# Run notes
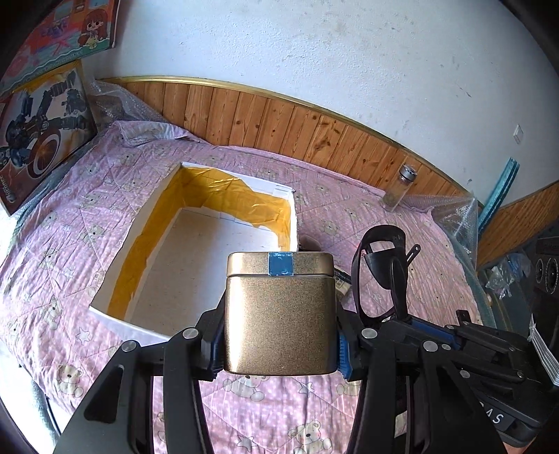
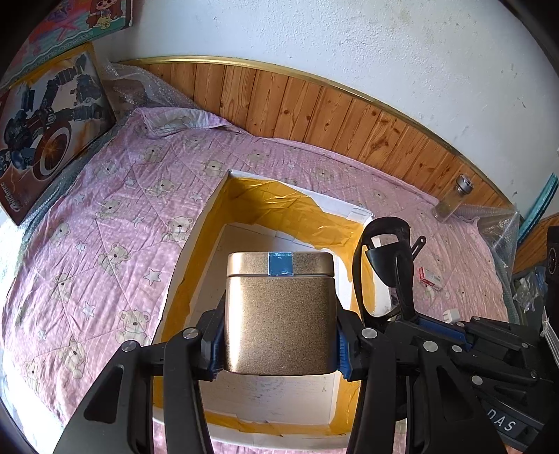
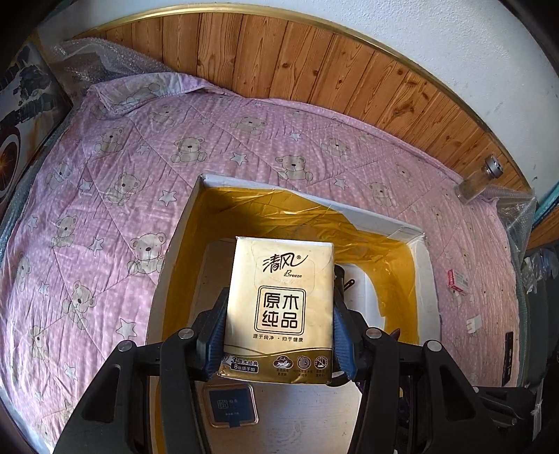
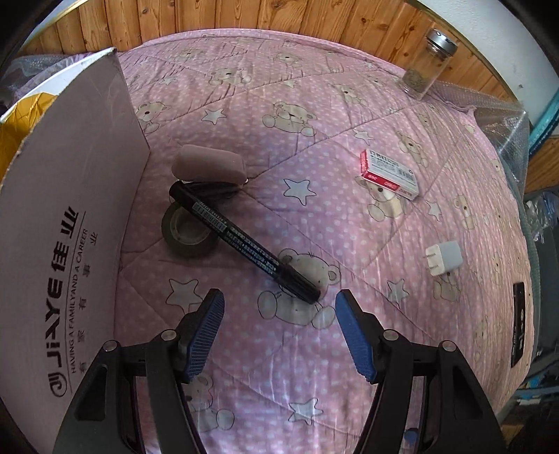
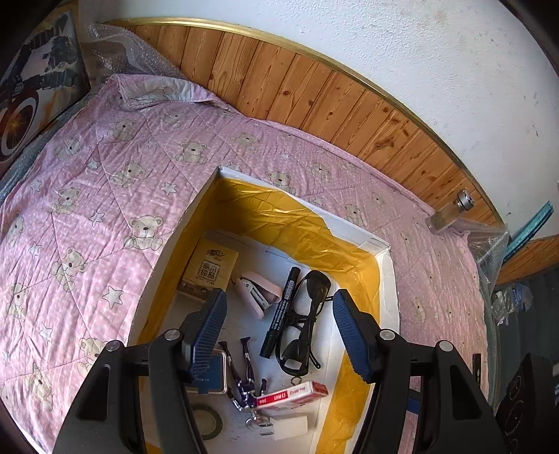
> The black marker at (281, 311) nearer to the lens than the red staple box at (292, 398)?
No.
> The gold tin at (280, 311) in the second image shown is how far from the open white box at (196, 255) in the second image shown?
Around 19.3 cm.
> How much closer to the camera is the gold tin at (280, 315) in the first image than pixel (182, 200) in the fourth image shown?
6.2 cm.
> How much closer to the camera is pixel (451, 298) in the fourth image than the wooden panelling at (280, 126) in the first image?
47.7 cm.
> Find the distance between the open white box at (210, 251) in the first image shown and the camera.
Around 38.8 cm.
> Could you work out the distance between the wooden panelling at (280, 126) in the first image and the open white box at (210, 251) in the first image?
Around 49.6 cm.
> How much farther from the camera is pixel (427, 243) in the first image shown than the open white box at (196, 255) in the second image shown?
42.9 cm.
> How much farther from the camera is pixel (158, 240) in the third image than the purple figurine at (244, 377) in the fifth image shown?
3.3 cm.
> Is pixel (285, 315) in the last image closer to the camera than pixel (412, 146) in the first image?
Yes.
